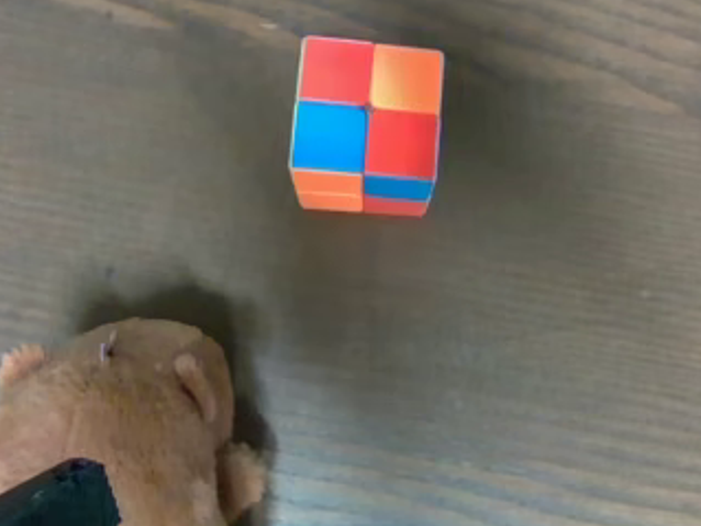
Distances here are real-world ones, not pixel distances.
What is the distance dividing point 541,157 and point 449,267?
0.062m

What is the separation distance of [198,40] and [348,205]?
0.097 m

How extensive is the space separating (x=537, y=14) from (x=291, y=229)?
14.4cm

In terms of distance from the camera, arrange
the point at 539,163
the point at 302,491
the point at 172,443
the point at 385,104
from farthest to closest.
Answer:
the point at 539,163
the point at 302,491
the point at 385,104
the point at 172,443

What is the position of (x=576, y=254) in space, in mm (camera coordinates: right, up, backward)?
(94, 4, -286)

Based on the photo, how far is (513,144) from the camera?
29.5 centimetres

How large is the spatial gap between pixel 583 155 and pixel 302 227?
0.122m

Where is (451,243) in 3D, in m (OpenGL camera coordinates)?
(0.041, 0.008, -0.287)

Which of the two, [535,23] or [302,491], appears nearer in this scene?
[302,491]

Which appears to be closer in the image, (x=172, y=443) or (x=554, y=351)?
(x=172, y=443)

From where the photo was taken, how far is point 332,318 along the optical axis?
0.282m

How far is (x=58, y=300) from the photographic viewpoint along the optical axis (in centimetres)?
28.4

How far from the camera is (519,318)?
0.922ft

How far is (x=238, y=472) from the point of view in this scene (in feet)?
0.808

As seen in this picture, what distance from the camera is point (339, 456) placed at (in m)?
0.272

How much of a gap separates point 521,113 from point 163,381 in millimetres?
180

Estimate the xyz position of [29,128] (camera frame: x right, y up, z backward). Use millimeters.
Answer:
(-125, 53, -297)

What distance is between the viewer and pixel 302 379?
27.8 centimetres

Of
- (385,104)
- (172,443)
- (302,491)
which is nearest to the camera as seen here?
(172,443)

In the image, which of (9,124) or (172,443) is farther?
(9,124)

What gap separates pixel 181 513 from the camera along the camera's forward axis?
0.203 meters

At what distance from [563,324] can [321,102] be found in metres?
0.129

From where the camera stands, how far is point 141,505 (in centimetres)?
19.6
